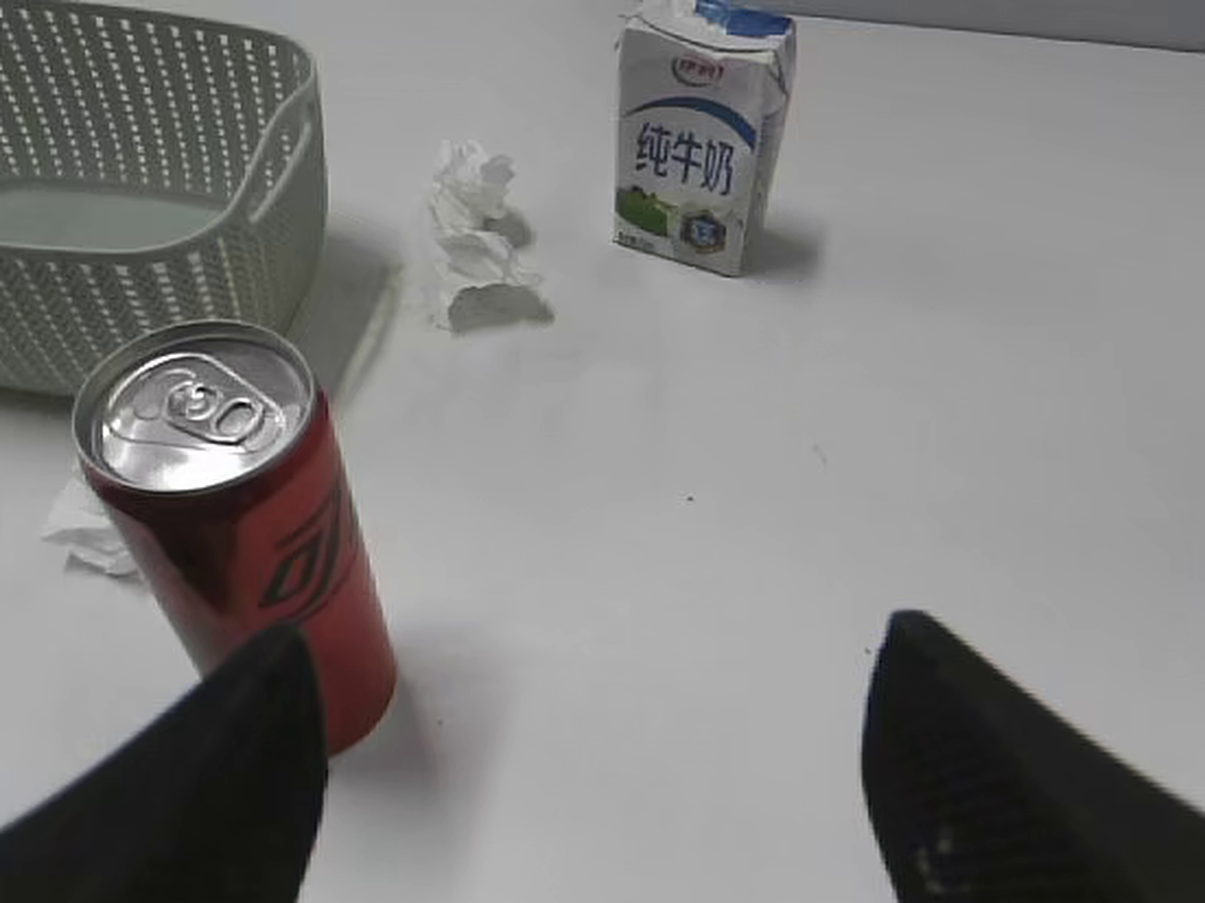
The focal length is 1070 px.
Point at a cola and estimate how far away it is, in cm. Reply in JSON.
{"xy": [239, 528], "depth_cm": 24.5}
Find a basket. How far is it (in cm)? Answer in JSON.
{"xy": [130, 307], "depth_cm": 37.0}
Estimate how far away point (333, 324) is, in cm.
47.8
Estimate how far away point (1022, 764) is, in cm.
8.6
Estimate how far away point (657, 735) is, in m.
0.351
